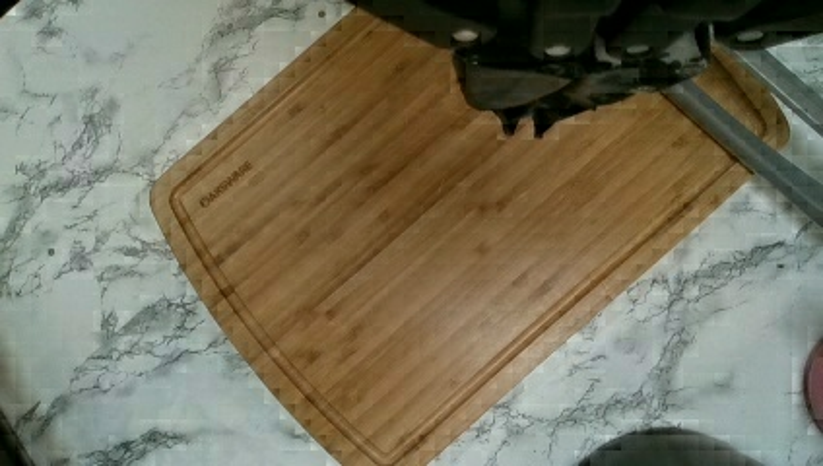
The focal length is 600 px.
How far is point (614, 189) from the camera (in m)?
0.435
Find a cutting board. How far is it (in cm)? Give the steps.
Pixel: (437, 263)
Endpoints: (306, 51), (562, 343)
Span in the image = √((562 - 306)² + (343 - 51)²) = 388 px
True span ≈ 29.7 cm
Depth = focal length × true span / span in the image = 600 × 29.7 / 388 = 45.9 cm
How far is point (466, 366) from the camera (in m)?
0.431
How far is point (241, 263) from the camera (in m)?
0.456
